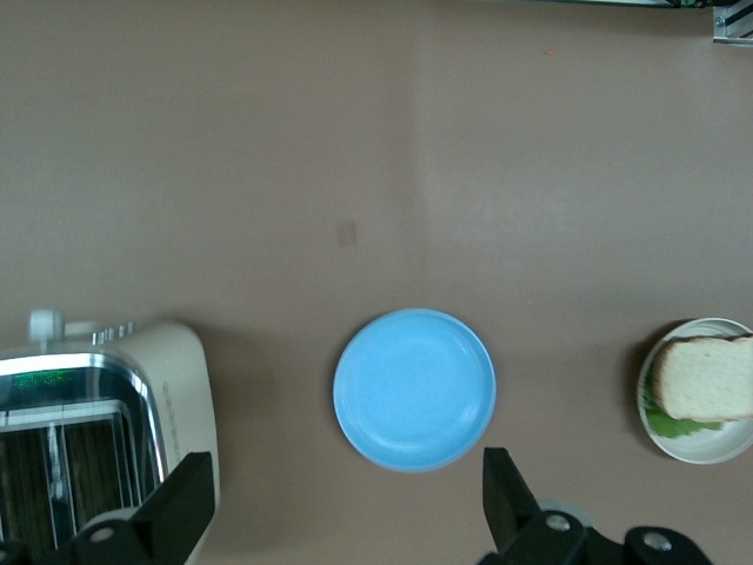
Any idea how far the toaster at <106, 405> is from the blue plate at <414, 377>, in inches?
13.2 inches.
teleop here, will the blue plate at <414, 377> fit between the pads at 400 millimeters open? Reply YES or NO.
YES.
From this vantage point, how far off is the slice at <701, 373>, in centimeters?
56.2 centimeters.
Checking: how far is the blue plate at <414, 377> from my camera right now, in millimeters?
567 millimeters.
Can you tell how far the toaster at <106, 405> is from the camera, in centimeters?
35.6 centimeters.
